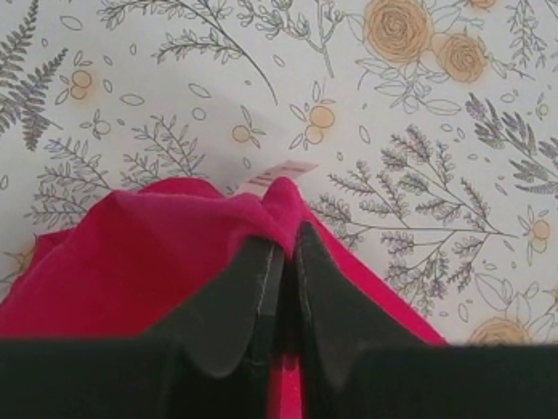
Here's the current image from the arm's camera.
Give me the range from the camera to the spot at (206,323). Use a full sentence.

The distance from the camera to the spot at (206,323) is 8.5 centimetres.

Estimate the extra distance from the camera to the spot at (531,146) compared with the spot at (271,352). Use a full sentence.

Taking the spot at (271,352) as the reference, the spot at (531,146) is farther away by 26.2 centimetres.

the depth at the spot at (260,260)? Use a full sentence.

The picture puts the spot at (260,260) at a depth of 11.2 centimetres.

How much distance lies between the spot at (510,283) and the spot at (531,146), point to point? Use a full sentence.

The real-world distance between the spot at (510,283) and the spot at (531,146) is approximately 7.6 centimetres.

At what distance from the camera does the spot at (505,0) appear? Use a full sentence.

The estimated depth of the spot at (505,0) from the camera is 34.1 centimetres.

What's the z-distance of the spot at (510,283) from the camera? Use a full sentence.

Looking through the camera, the spot at (510,283) is about 33.8 centimetres away.

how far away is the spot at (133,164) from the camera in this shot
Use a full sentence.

Relative to the camera, the spot at (133,164) sits at a depth of 29.3 centimetres.

